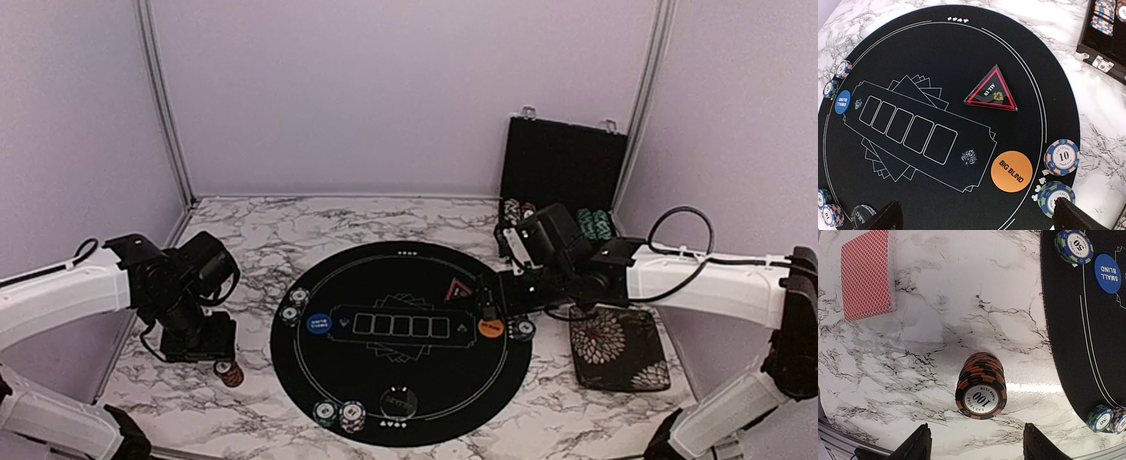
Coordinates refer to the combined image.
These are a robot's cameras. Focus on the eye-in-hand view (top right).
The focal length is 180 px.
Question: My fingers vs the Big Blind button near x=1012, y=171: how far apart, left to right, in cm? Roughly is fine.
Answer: About 4 cm right, I think.

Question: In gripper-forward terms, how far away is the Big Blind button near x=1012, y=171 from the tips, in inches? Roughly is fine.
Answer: I'd say 4 in.

